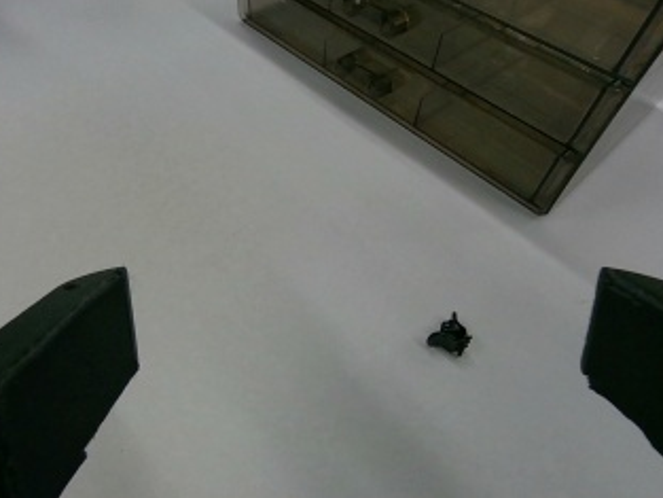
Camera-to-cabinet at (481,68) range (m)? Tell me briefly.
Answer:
Depth: 0.205 metres.
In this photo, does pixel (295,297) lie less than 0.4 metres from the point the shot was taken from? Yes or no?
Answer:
yes
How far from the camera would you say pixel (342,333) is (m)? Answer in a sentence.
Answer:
I'd estimate 0.179 metres.
